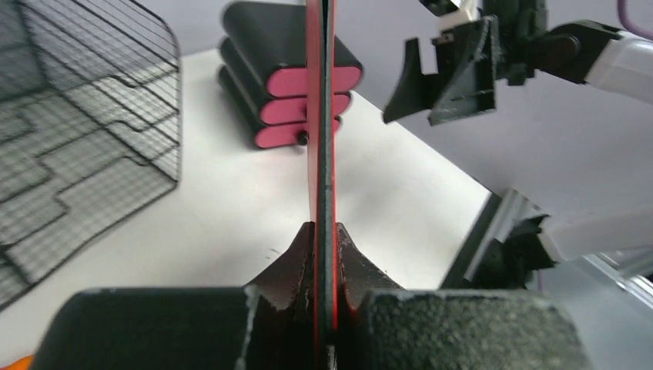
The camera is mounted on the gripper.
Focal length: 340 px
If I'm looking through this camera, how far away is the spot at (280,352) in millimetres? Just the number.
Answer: 48
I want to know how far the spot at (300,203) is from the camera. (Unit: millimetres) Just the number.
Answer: 578
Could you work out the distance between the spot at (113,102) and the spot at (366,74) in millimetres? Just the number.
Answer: 599
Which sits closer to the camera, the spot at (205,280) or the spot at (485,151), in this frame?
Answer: spot at (205,280)
